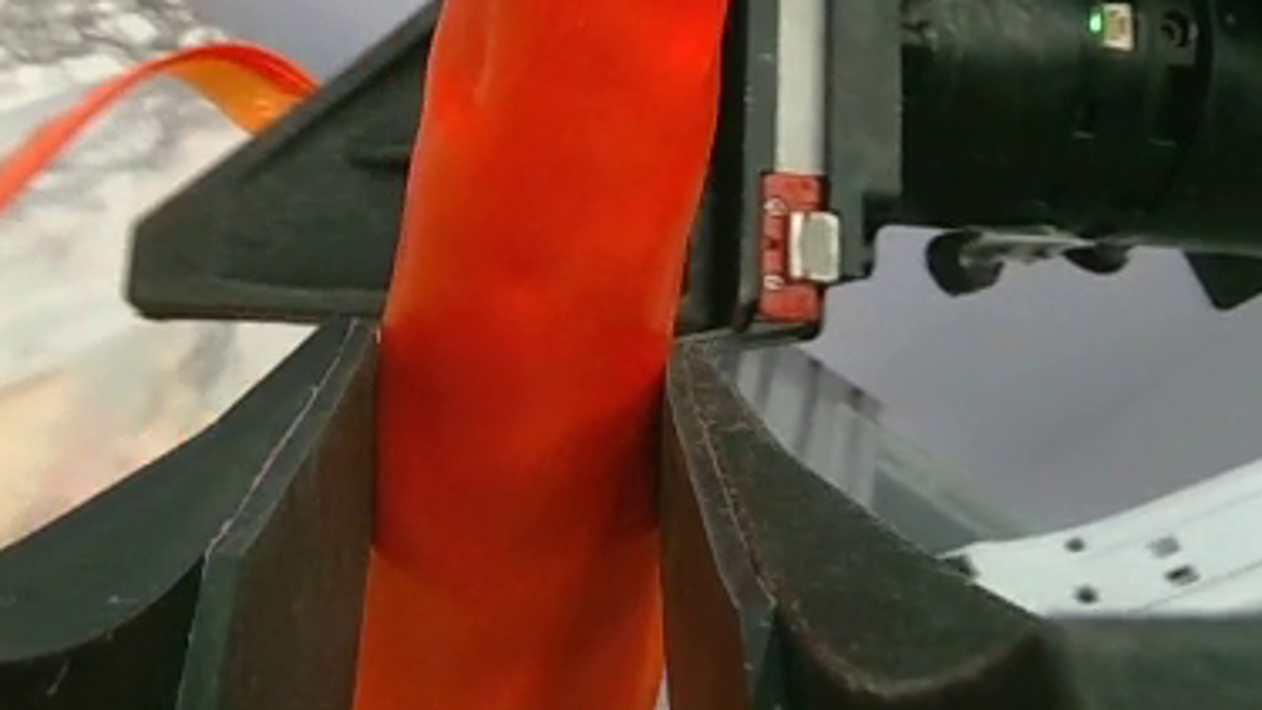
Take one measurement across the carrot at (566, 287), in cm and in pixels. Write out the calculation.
Physical size ≈ 2.9 cm
Edges: (395, 270), (676, 298)
Size in the image = √((676 − 395)² + (298 − 270)²) = 282 px
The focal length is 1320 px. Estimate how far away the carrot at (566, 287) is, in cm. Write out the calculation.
Distance from the camera = focal length × physical size ÷ size in the image = 1320 × 2.9 ÷ 282 = 13.6 cm
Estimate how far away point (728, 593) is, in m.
0.078
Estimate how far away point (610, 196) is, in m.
0.124
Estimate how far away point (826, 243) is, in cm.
17.5
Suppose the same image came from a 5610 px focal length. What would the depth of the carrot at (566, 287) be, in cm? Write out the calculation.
Distance from the camera = focal length × physical size ÷ size in the image = 5610 × 2.9 ÷ 282 = 57.7 cm
